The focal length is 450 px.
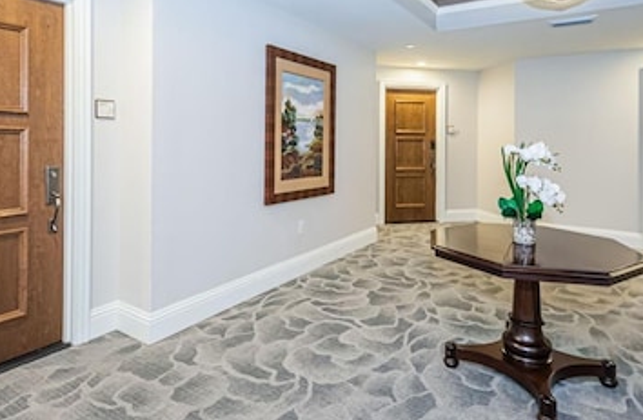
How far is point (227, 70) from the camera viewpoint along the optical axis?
3333 mm

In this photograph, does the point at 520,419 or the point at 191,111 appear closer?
the point at 520,419

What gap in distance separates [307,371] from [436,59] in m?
4.67

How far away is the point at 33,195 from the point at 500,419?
2.76m

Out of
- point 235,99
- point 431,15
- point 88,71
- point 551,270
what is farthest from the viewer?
point 431,15

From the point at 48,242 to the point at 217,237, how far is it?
1056mm

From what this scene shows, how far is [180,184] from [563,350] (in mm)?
2651

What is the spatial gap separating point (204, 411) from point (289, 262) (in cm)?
200

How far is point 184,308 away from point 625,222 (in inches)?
205

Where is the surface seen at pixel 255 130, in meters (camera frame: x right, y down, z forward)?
(-0.53, -0.66, 3.63)

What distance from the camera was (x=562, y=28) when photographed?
4.18 metres

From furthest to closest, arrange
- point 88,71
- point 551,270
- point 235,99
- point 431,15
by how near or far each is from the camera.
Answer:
point 431,15, point 235,99, point 88,71, point 551,270

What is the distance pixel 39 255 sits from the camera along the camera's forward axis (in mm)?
2754

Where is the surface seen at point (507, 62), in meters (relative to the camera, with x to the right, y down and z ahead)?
(2.64, -2.10, 6.10)

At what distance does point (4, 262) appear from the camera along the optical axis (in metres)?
2.62

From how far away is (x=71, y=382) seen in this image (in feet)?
8.15

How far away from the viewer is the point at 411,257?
4.96m

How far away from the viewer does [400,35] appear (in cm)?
450

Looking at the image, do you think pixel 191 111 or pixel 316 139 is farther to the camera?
pixel 316 139

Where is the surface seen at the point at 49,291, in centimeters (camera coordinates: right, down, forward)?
(-164, 48, 283)

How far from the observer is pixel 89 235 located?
293 cm

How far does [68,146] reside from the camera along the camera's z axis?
110 inches

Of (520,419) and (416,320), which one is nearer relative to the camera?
(520,419)
